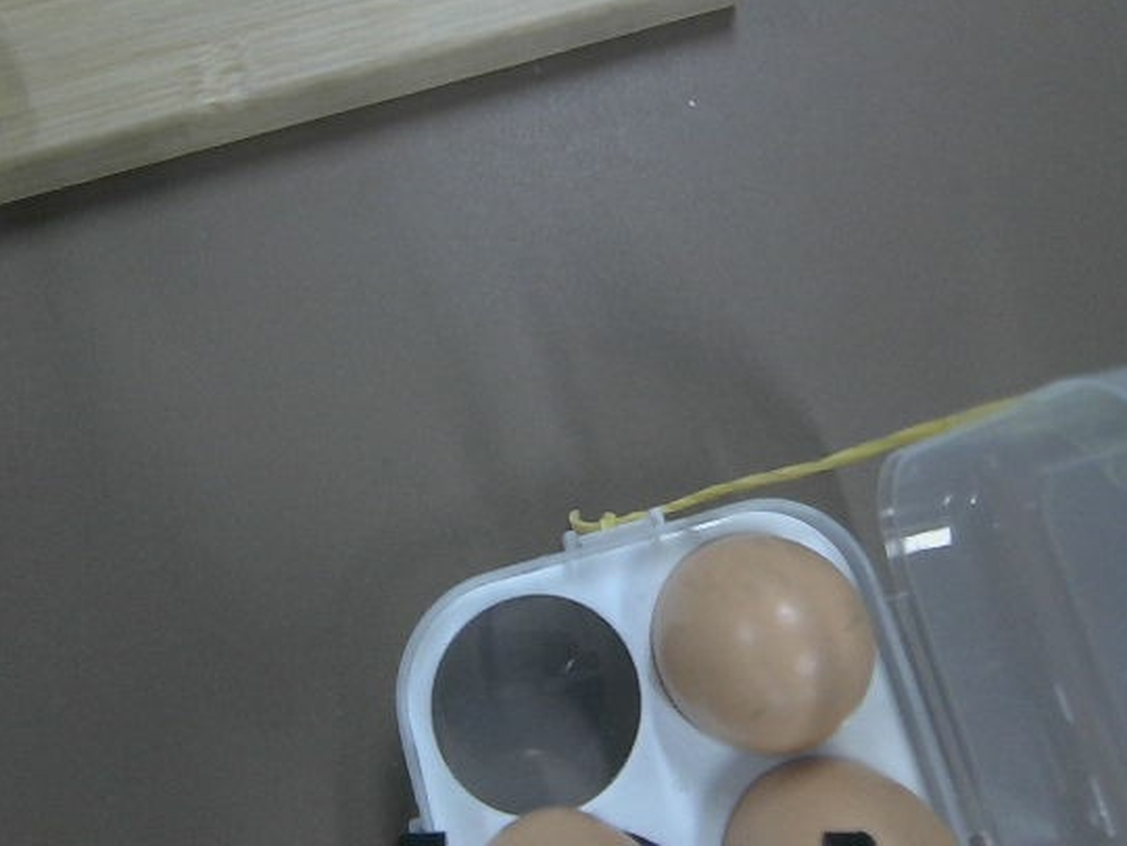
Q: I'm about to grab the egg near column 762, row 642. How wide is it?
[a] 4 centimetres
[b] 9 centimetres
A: [a]
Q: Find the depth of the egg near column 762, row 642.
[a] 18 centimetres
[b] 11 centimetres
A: [a]
